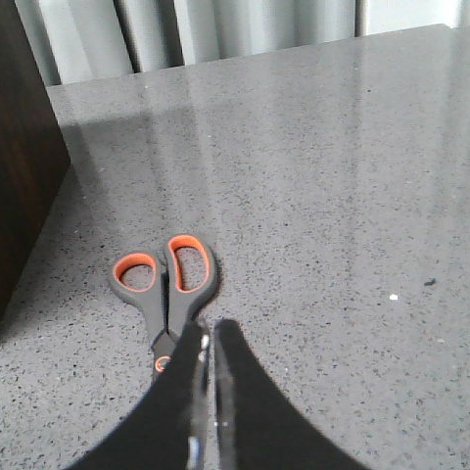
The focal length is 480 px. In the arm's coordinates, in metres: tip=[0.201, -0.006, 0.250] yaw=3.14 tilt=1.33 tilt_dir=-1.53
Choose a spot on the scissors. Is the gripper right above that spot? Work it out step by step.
Scissors: at (168, 305)
Going straight down, the gripper lands: below the image
Error right in the image ≈ -0.048 m
Error up in the image ≈ 0.154 m
Image right, in the arm's axes = (cos(yaw), sin(yaw)) = (cos(3.14), sin(3.14)) = (-1.000, 0.002)
Image up, in the arm's axes = (-sin(yaw), cos(yaw)) = (-0.002, -1.000)
Move = error right · image right + error up · image up = -0.048 · (-1.000, 0.002) + 0.154 · (-0.002, -1.000) = (0.048, -0.154) m
New position = tip + move = (0.201, -0.006) + (0.048, -0.154) = (0.249, -0.160) m
Distance to move = √(0.048² + (-0.154)²) = 0.161 m
Lined up (within 0.02 m)? 0.161 ≥ 0.02, so no
